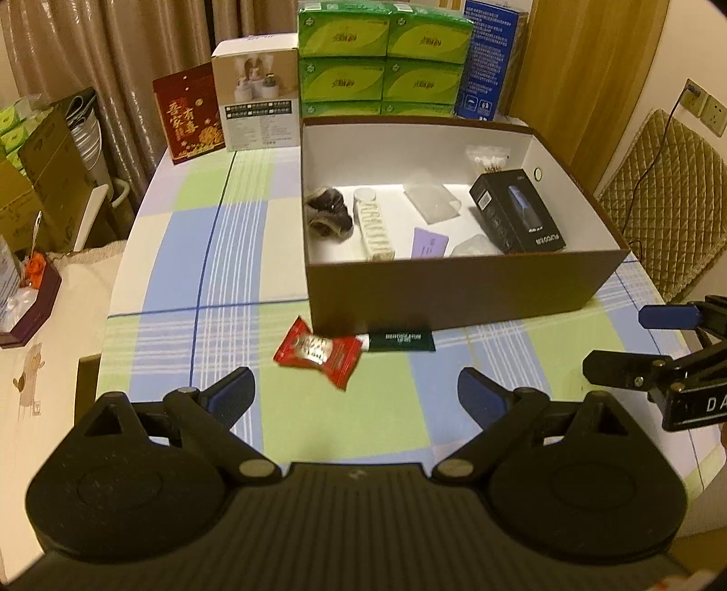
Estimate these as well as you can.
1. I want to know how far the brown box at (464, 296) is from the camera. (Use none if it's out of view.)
29.5 centimetres
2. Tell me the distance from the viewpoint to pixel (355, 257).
39.7 centimetres
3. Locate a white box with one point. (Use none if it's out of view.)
(257, 98)
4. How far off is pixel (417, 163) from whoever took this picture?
45.0 centimetres
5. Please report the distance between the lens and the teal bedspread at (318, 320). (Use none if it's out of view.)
none
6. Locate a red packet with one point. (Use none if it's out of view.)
(189, 114)
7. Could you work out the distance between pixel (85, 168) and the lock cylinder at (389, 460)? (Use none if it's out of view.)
none
